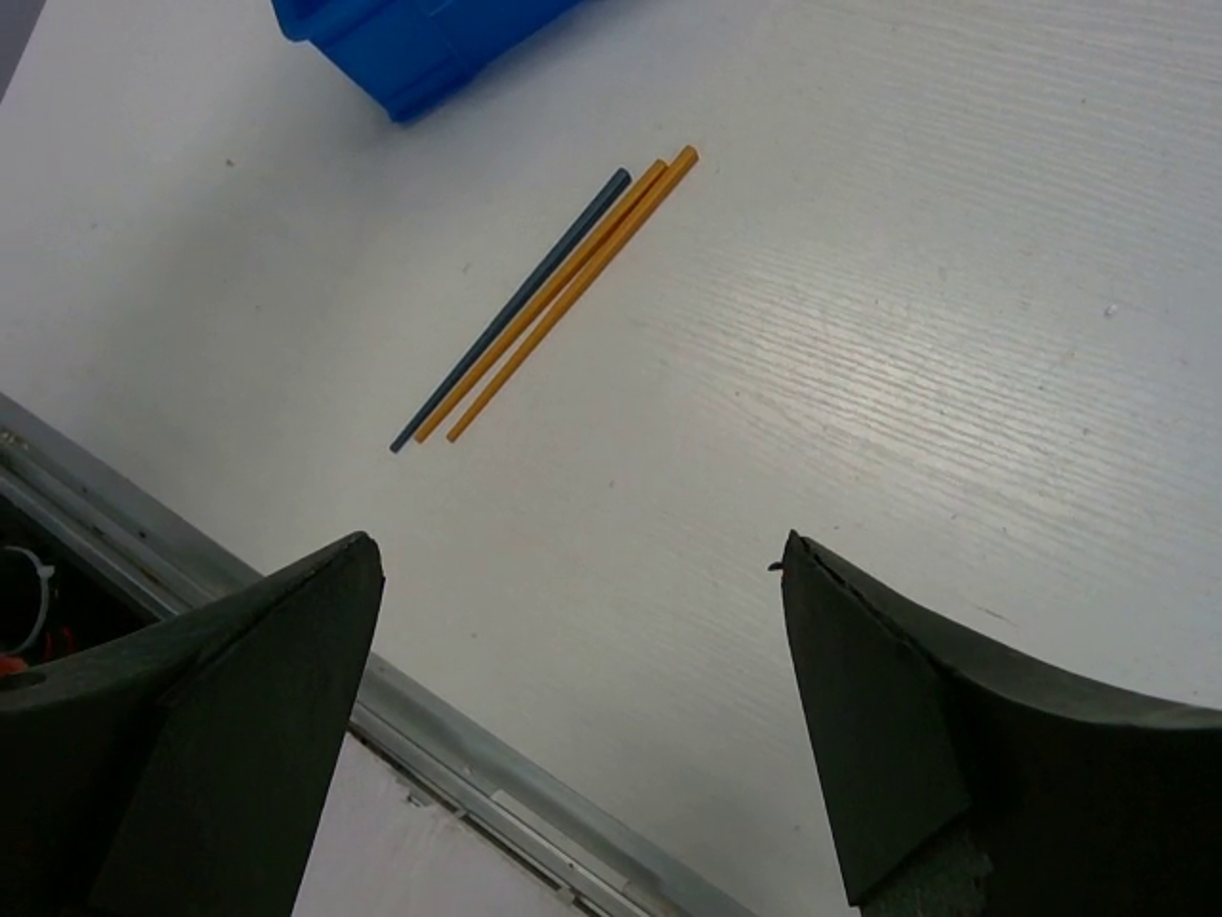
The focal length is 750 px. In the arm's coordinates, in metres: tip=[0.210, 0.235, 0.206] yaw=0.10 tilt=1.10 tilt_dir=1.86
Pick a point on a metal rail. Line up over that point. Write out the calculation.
Metal rail: pixel (478, 767)
Spot straight below the gripper: (749, 583)
Gap right in the image: about -0.135 m
Gap up in the image: about -0.088 m
Image right, in the arm's axes = (cos(yaw), sin(yaw)) = (cos(0.10), sin(0.10)) = (0.995, 0.100)
Image up, in the arm's axes = (-sin(yaw), cos(yaw)) = (-0.100, 0.995)
Move = gap right * image right + gap up * image up = -0.135 * (0.995, 0.100) + (-0.088) * (-0.100, 0.995) = (-0.126, -0.101) m
Target = tip + move = (0.210, 0.235) + (-0.126, -0.101) = (0.084, 0.134) m
Distance to move = sqrt((-0.126)^2 + (-0.101)^2) = 0.161 m
Lined up already (within 0.02 m)? 0.161 >= 0.02, so no
